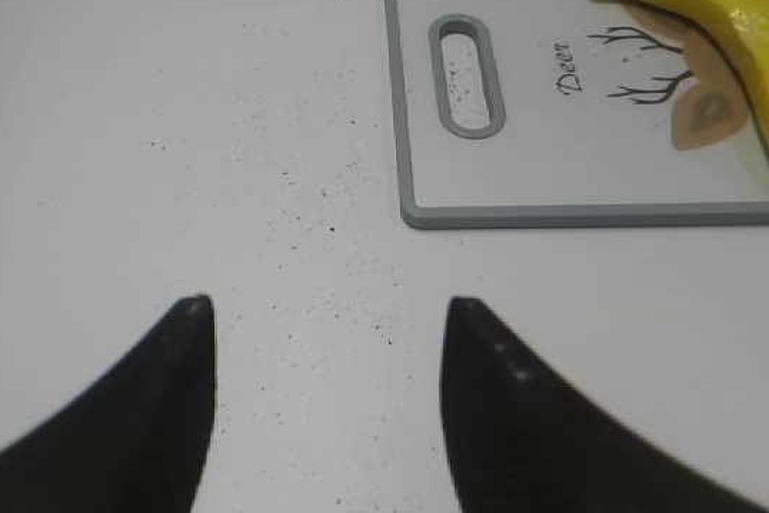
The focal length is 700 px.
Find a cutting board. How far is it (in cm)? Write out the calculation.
Position in the image: (555, 109)
Opposite edges: (393, 102), (739, 88)
Apparent span = sqrt((739 - 393)**2 + (102 - 88)**2) = 346 px
Physical span ~ 21.2 cm
Depth = focal length * physical span / apparent span = 700 * 21.2 / 346 = 42.9 cm
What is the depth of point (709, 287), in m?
0.360
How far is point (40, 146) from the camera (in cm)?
44.7
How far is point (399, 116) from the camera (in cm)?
44.3
